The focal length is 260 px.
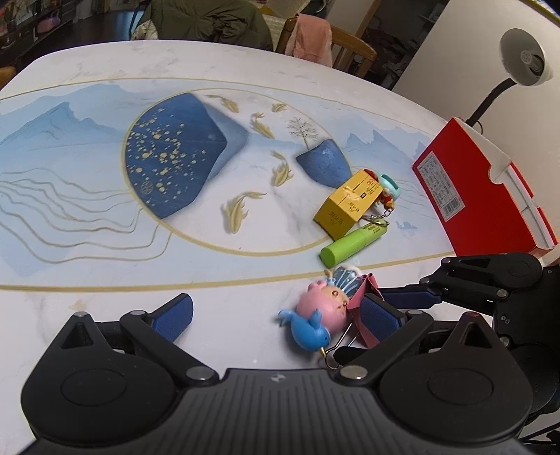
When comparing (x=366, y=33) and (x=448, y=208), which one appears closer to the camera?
(x=448, y=208)

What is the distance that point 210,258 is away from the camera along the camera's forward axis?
18.4 cm

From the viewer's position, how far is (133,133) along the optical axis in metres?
0.224

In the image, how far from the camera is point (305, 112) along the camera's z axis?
34.4 centimetres

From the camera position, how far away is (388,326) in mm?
104

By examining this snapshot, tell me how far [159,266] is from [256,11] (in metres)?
1.133

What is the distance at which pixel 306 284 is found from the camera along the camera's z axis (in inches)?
7.78

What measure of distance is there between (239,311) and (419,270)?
0.635ft

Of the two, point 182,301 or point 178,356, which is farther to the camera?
point 182,301

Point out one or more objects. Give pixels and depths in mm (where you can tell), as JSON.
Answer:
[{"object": "yellow box", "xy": [348, 205], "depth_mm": 214}, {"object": "red box", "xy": [480, 189], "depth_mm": 254}, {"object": "white desk lamp", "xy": [525, 60]}, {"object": "green tube", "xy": [354, 242], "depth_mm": 216}]

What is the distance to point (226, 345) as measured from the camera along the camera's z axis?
0.154m

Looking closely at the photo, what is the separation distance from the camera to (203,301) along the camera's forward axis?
0.542 ft

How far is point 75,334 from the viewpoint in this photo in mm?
71

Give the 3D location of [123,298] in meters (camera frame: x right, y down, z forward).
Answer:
(-0.101, 0.042, 0.147)

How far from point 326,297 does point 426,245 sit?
187 mm

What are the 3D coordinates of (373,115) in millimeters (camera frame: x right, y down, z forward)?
(179, -218, 429)

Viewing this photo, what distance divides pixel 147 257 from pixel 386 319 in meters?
0.154

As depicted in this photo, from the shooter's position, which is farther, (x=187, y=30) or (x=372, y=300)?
(x=187, y=30)
